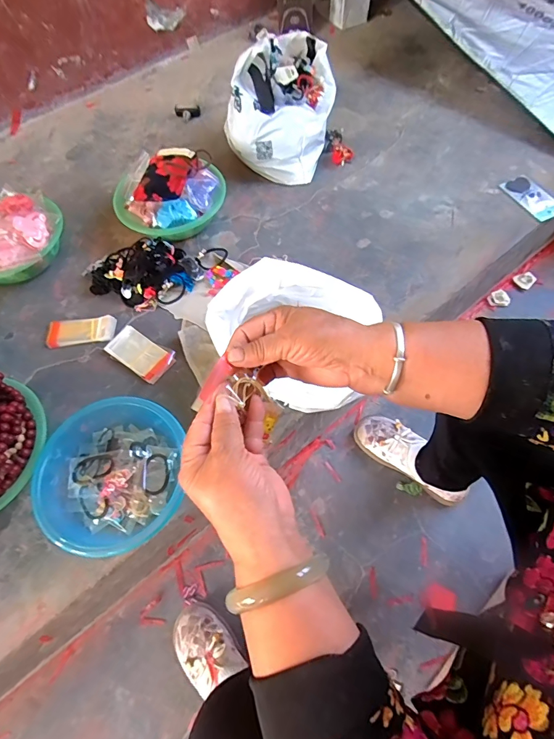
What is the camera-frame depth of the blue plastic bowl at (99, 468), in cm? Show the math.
Opposite edges: (110, 397), (110, 556)
Actual size parallel to the image plane ≈ 24.6 cm
Size in the image = 556 - 397 = 159 px
Focal length ≈ 390 px
Distance from the camera = focal length × actual size / size in the image = 390 × 24.6 / 159 = 60.3 cm
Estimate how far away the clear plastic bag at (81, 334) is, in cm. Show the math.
Opposite edges: (46, 336), (115, 328)
Actual size parallel to the image plane ≈ 13.9 cm
Size in the image = √((115 - 46)² + (336 - 328)²) = 69 px
Distance from the camera = focal length × actual size / size in the image = 390 × 13.9 / 69 = 78.6 cm
